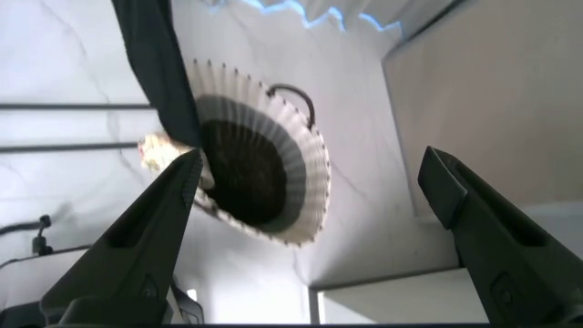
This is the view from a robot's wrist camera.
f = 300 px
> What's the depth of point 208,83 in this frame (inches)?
31.2 in, roughly.
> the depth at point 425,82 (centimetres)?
Point 425,82 sits about 127.4 cm away.
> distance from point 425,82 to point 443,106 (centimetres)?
~13.8 cm
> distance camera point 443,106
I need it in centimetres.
It's about 120.9 cm away.
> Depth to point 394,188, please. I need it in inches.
Somewhere near 53.4 in.
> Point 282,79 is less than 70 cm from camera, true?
no
